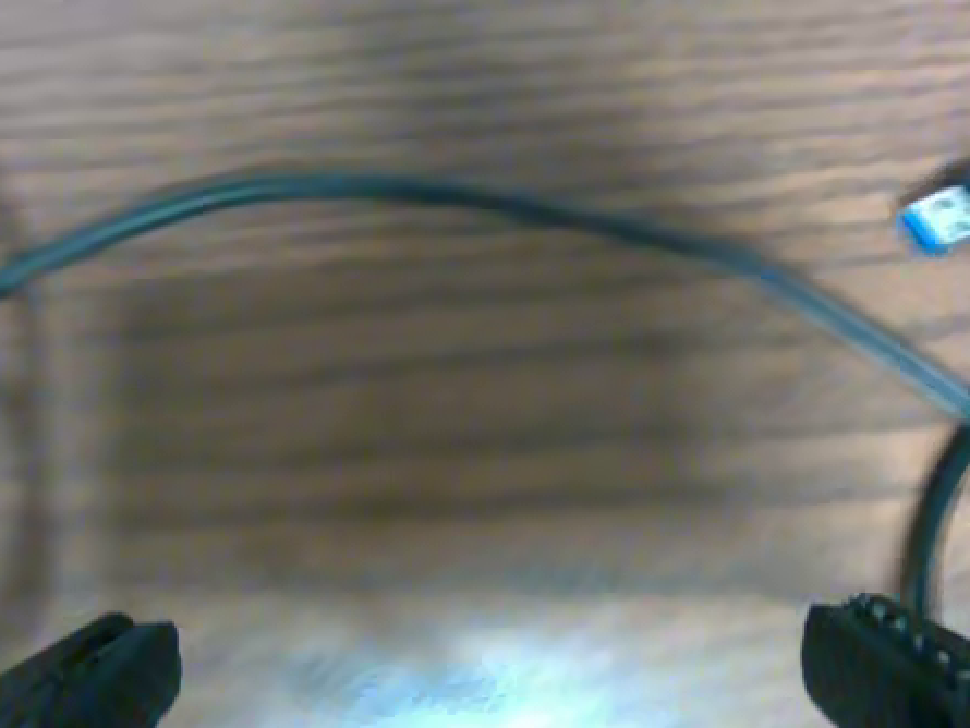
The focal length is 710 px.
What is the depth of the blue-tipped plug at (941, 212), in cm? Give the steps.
Physical span ≈ 1.1 cm
Edges: (934, 194), (955, 244)
Span in the image = sqrt((955 - 934)^2 + (244 - 194)^2) = 54 px
Depth = focal length * physical span / span in the image = 710 * 1.1 / 54 = 14.5 cm
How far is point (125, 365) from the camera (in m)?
0.127
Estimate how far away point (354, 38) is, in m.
0.137
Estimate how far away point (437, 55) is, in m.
0.139
